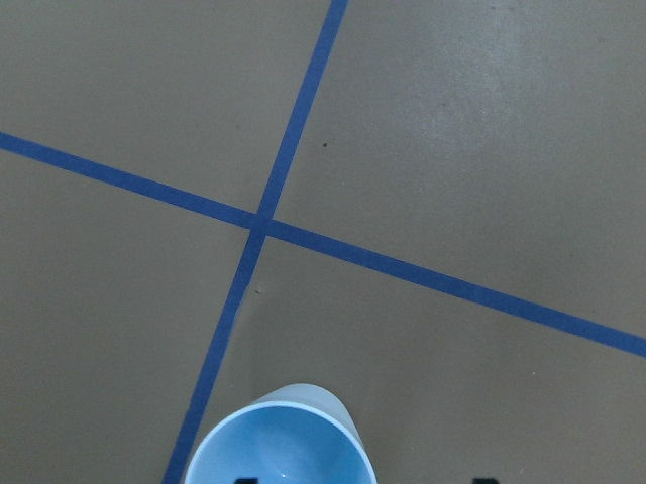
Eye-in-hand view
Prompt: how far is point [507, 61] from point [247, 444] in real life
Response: 26.4 cm

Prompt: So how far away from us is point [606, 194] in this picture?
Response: 26.4 cm

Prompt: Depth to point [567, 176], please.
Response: 26.6 cm

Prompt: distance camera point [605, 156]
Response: 26.5 cm

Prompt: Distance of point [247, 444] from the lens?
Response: 25.4 cm

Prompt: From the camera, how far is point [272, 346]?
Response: 27.0 cm

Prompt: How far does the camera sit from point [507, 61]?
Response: 27.4 cm

